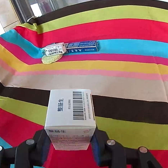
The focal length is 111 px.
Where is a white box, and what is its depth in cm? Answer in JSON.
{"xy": [70, 115], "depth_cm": 9.3}
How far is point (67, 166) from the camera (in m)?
0.129
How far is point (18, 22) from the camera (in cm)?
44.1
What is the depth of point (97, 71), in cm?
25.6
